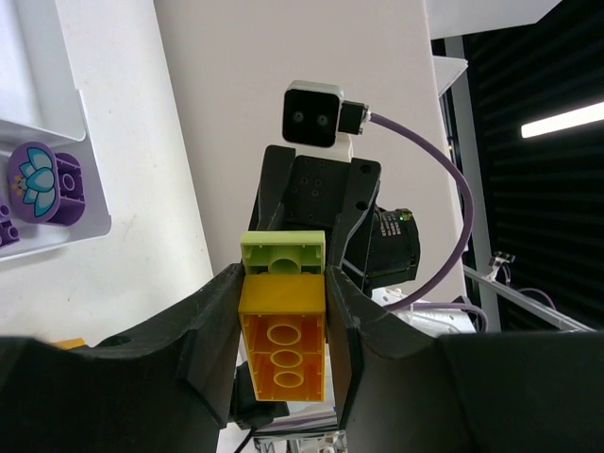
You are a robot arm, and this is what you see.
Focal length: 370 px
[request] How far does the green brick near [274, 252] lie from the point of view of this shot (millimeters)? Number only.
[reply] 148
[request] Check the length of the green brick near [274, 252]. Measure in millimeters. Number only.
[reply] 32
